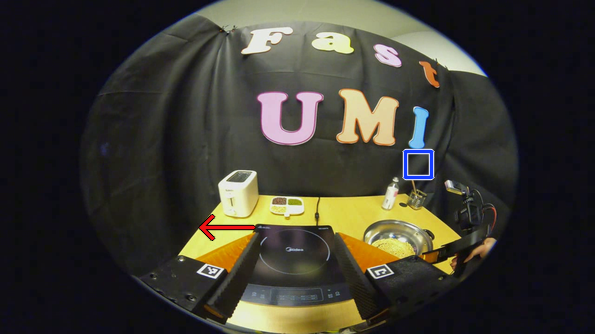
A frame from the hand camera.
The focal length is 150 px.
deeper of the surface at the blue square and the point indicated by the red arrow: the surface at the blue square
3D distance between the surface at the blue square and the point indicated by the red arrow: 118.4 cm
